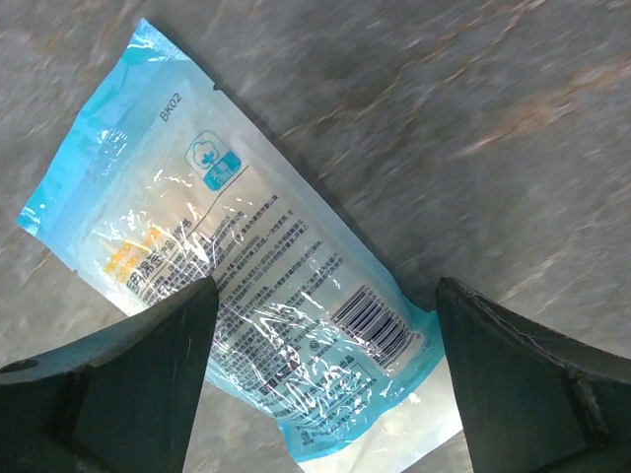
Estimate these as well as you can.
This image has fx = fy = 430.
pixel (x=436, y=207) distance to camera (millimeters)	144
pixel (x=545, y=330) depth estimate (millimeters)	94
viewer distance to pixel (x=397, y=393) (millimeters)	152
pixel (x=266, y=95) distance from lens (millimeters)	142
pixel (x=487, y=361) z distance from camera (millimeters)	100
